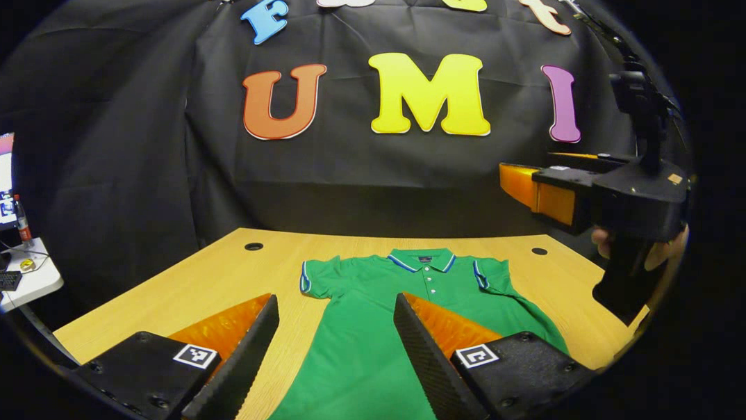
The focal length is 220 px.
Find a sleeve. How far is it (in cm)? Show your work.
Position in the image: (323, 274)
Edge pixels: (300, 277), (345, 277)
Apparent size = 345 - 300 = 45 px
True size: about 9.5 cm
Distance from the camera = focal length * true size / apparent size = 220 * 9.5 / 45 = 46.4 cm
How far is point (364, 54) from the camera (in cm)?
53.3
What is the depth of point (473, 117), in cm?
51.4
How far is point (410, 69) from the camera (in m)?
0.514
